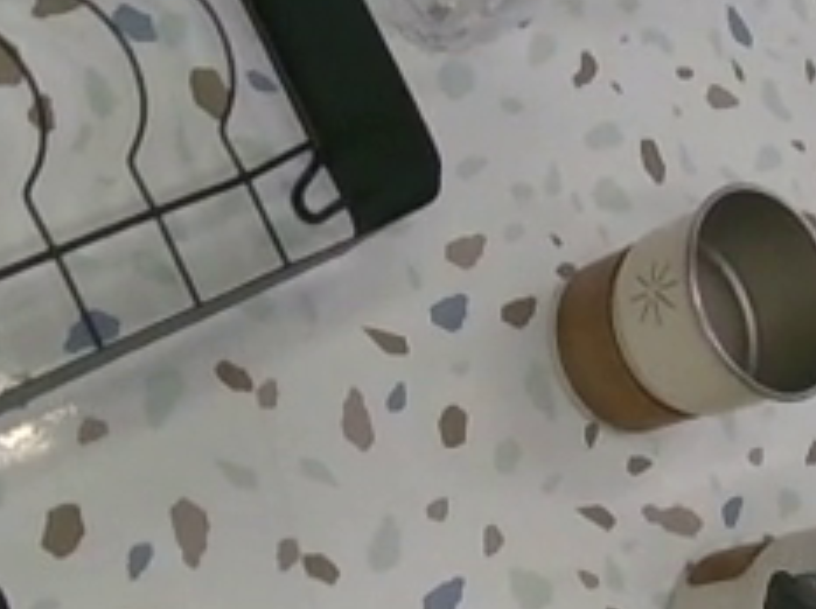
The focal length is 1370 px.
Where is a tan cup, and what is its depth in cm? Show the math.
Location: (656, 313)
Endpoints: (678, 223), (717, 415)
Size in the image = √((717 - 678)² + (415 - 223)²) = 196 px
Real size ≈ 6.9 cm
Distance = focal length · real size / size in the image = 1370 · 6.9 / 196 = 48.2 cm
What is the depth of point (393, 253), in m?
0.48
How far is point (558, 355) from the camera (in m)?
0.52
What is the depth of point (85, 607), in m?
0.39
